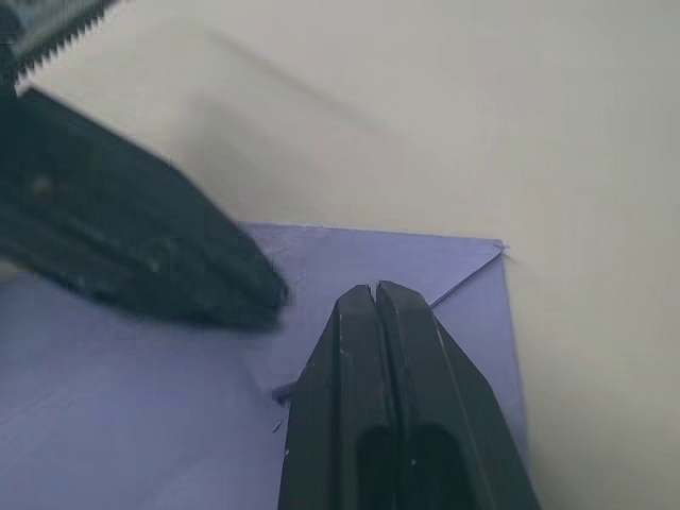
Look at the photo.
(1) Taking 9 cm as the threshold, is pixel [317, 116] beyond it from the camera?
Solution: Yes
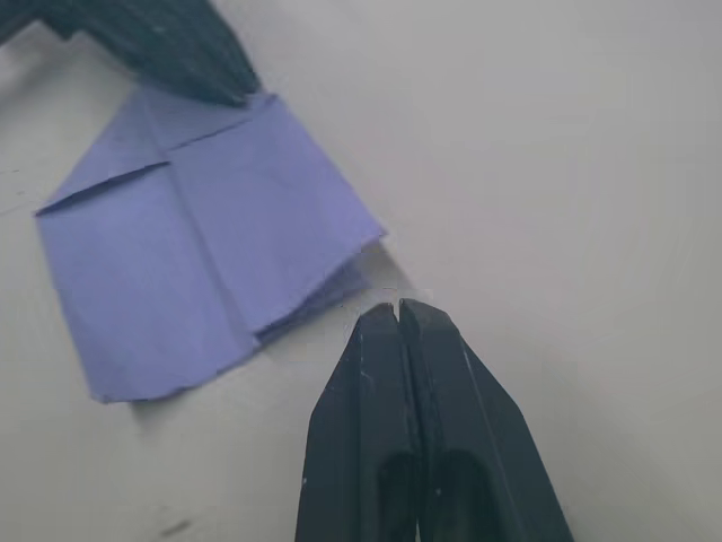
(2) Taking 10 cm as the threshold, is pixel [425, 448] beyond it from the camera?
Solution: No
